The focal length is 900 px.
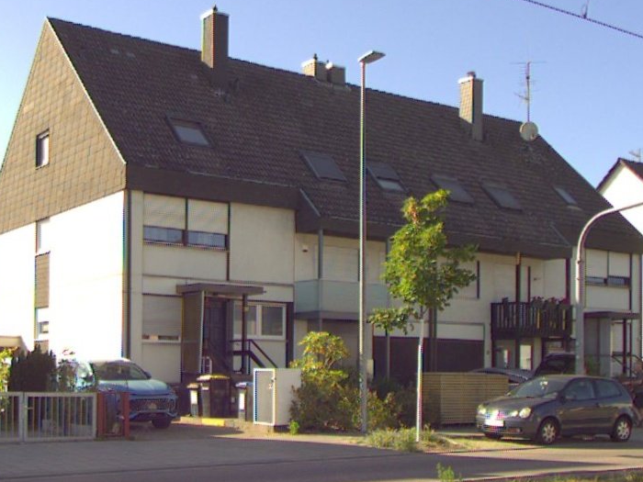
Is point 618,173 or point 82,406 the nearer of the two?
point 82,406

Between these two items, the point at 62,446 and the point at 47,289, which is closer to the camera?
the point at 62,446

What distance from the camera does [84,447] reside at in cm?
1493

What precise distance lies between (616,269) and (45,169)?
79.7 feet

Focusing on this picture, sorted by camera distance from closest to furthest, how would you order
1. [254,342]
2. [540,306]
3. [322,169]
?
[254,342]
[322,169]
[540,306]

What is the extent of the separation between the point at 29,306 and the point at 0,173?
5.58m

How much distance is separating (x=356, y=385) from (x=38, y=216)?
13.5 m

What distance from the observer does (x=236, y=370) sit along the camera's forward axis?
25.5m

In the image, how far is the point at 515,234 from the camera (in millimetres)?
33705

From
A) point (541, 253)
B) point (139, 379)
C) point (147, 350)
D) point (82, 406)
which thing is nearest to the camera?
point (82, 406)

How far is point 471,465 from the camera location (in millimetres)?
13992

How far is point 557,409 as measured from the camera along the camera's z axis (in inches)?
817

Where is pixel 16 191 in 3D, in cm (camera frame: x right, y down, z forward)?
(-1070, -175, 3088)

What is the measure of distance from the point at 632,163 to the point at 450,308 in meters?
19.1

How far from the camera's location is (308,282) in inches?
1096

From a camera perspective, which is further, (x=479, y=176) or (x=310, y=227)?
(x=479, y=176)

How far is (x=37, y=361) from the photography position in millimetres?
19877

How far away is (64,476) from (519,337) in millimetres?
26087

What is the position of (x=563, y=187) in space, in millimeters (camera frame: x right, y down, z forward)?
(9664, -1959, 40162)

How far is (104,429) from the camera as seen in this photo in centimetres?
1745

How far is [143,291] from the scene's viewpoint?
82.7 ft

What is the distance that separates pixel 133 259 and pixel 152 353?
260 cm

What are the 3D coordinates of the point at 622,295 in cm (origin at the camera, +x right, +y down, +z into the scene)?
(1205, 230, 3990)
